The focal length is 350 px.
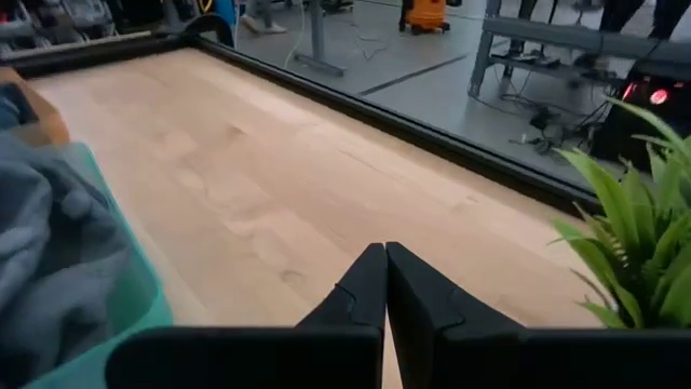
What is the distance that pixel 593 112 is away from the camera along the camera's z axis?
2.259m

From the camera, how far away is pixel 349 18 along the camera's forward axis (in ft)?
14.584

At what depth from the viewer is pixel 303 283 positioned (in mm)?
221

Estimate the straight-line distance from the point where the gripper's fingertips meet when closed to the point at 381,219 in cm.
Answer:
16.2

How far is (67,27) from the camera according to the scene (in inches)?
69.53

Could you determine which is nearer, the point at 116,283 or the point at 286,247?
the point at 116,283

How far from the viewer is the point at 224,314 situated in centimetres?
20.3

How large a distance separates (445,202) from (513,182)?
7.0 cm

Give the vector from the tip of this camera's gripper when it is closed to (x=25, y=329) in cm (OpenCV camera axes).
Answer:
(-12.6, 2.9, 1.4)

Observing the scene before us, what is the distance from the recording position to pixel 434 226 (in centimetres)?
26.3

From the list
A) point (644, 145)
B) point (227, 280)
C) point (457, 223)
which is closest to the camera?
point (227, 280)

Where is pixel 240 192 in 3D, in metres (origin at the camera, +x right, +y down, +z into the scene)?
(-0.091, -0.003, 0.295)

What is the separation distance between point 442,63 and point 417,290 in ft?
11.413

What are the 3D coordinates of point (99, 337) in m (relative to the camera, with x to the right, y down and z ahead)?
(-0.100, 0.057, 0.139)

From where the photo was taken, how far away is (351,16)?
14.824ft

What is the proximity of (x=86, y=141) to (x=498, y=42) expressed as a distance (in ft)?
9.071

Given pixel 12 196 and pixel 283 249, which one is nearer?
pixel 12 196

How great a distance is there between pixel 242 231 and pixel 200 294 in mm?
57

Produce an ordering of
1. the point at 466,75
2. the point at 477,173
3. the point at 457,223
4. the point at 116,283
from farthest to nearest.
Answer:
the point at 466,75, the point at 477,173, the point at 457,223, the point at 116,283

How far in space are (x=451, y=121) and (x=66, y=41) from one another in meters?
2.208

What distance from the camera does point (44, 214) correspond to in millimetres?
158

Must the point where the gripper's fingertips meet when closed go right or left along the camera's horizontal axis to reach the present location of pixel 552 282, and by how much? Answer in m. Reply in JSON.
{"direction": "right", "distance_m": 0.121}

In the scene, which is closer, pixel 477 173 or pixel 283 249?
pixel 283 249

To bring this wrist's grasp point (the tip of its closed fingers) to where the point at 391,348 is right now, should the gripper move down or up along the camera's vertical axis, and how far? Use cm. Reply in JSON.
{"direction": "down", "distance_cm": 6.4}

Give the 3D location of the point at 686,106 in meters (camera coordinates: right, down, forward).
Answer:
(1.544, -0.410, 1.567)

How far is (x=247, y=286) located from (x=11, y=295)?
11.3 centimetres

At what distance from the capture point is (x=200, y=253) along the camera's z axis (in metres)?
0.241
